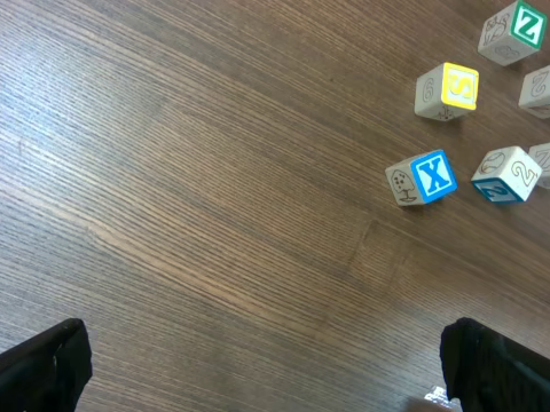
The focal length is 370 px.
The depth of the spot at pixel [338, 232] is 0.264 m.
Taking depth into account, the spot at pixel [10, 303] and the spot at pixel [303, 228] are 0.181 m apart.
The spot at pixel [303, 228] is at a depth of 0.257 m.
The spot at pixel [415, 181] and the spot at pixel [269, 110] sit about 0.109 m from each other.
